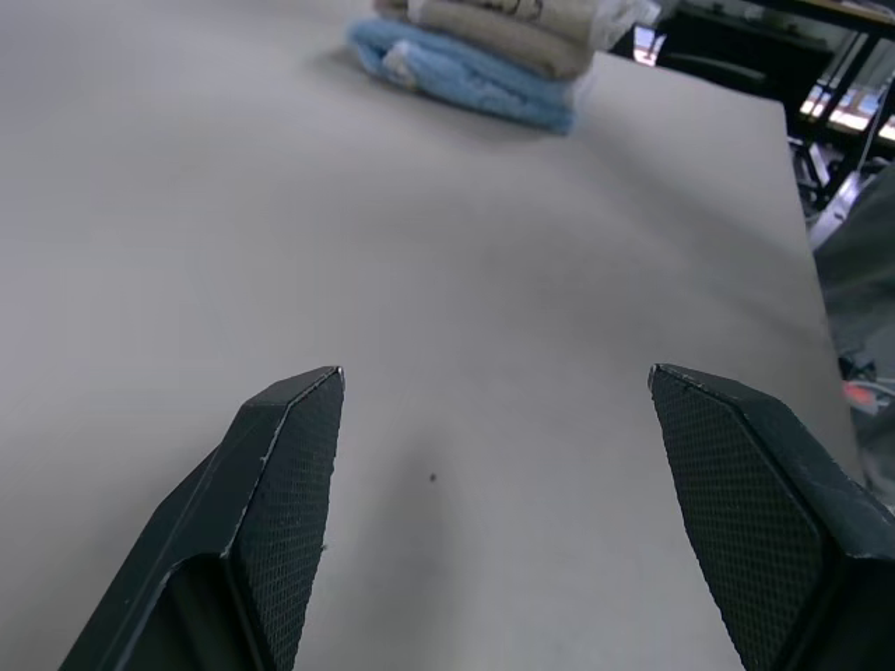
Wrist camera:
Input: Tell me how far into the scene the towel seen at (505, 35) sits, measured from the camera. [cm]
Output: 35.3
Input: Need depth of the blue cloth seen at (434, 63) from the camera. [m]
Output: 0.364
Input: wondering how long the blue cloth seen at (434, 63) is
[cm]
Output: 16.5
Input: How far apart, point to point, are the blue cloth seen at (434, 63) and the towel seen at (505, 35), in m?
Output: 0.050
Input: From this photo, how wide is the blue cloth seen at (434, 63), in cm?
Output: 3.7
